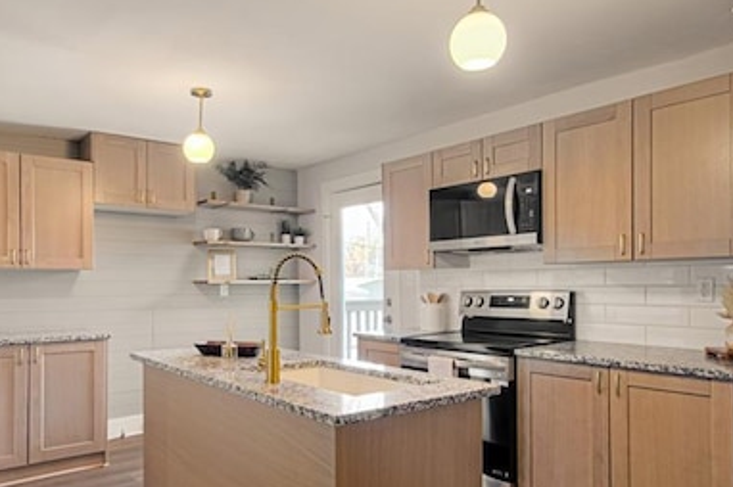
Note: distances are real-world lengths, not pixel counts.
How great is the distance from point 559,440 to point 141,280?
11.4ft

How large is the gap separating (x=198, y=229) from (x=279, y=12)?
9.85 ft

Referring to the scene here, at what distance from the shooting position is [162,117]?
399 centimetres

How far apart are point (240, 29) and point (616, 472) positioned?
2566 millimetres

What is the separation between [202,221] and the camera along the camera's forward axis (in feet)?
17.0

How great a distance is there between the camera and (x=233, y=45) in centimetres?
280

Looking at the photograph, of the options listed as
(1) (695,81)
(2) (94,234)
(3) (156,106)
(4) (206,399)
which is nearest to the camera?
(4) (206,399)

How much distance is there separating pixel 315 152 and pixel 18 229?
7.59 ft

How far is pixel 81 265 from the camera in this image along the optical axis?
420 centimetres

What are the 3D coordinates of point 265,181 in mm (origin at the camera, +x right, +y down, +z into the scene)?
(-952, -572, 5586)

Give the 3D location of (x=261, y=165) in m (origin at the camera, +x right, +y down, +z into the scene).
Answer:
(-0.97, -0.70, 5.48)

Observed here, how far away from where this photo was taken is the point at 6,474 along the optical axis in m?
3.64

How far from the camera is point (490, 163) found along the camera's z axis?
359 cm

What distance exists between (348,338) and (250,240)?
4.00 feet

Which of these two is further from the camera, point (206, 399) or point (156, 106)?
point (156, 106)

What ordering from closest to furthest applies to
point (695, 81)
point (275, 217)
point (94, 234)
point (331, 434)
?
point (331, 434) → point (695, 81) → point (94, 234) → point (275, 217)

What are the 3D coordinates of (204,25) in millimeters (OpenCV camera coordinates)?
(-695, -920, 2584)

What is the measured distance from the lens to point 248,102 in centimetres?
368

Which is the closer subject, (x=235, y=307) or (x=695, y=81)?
(x=695, y=81)

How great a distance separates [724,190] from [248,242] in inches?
139

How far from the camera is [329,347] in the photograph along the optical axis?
5.30 meters

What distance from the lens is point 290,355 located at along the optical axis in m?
2.70

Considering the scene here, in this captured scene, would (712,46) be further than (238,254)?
No
